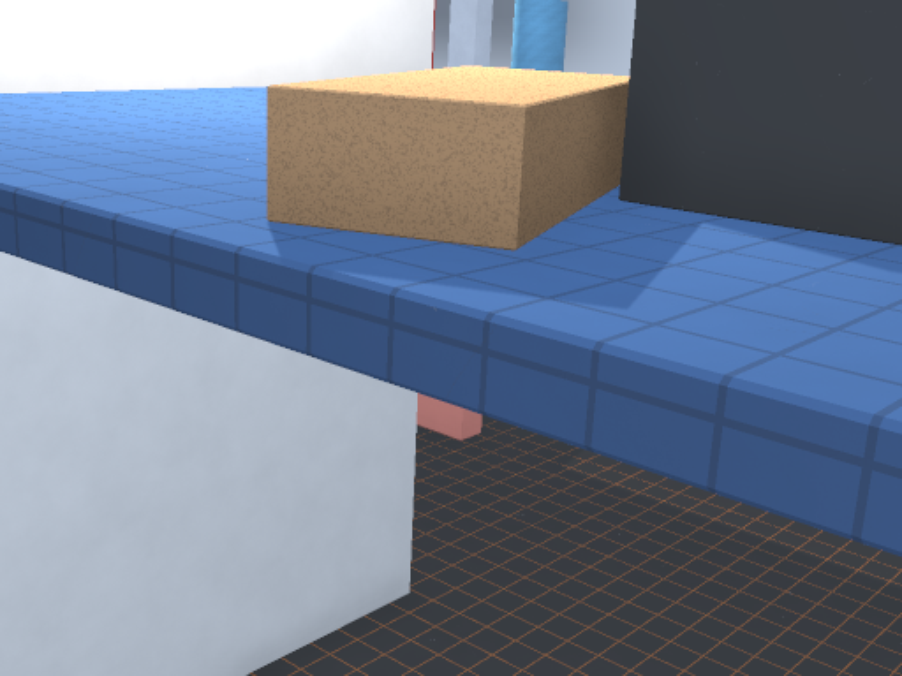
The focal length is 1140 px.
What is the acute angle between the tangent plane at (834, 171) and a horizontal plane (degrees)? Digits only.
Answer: 90
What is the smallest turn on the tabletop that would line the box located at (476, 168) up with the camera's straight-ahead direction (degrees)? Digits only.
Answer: 19
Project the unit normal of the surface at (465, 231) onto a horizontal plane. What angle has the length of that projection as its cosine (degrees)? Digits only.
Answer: 0
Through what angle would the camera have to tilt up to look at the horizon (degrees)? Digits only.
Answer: 16
